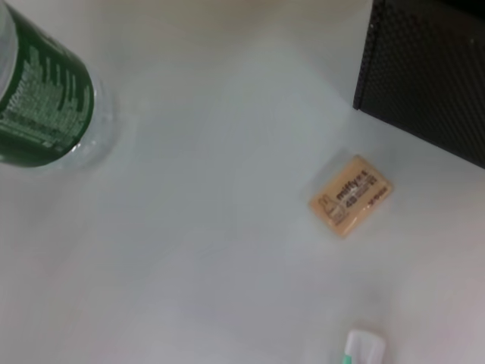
- Suppose the beige eraser gets bumped rightward in the photo. Does that move it toward the centre?
= no
- Suppose this photo were printed on window glass so it reads correctly from indoors. Seen from indoors, is the beige eraser to the right or left of the bottle seen at (56, 106)?
= right
- To push the bottle seen at (56, 106) off the nearer of the photo's left and right edges, which side of it do I poke, right or left?
= right
